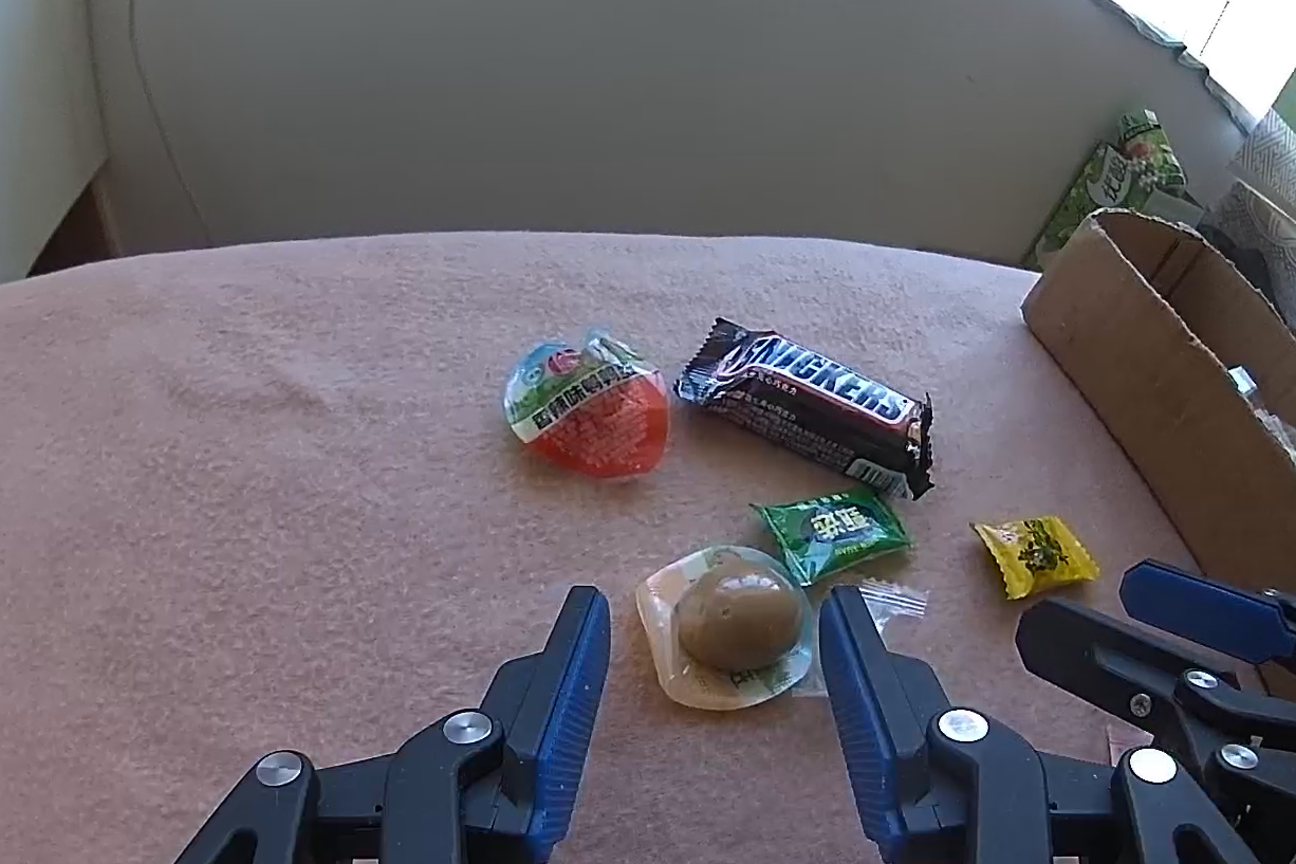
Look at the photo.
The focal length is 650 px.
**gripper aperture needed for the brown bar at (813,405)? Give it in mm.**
28 mm

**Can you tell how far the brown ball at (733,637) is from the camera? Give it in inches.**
5.3 in

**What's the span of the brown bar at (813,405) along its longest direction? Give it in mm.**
76 mm

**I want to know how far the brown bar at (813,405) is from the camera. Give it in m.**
0.178 m

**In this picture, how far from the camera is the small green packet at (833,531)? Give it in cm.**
16.6 cm

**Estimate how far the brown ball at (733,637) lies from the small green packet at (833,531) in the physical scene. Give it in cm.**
4.5 cm

